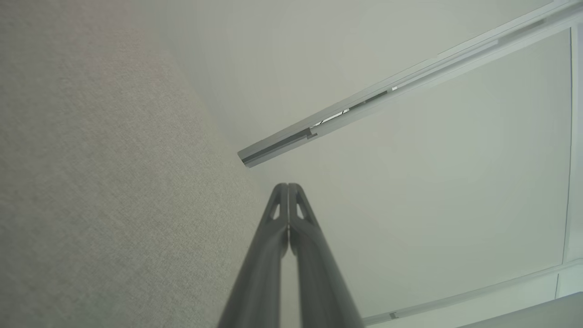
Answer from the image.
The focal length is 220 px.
Looking through the camera, point [229, 280] is about 24 cm away.
Measured from the camera, point [112, 123] is 19 cm away.
Measured point to point, point [529, 70] and point [360, 182] are 60 cm apart.
The estimated depth of point [199, 247] from the camera is 23 cm.
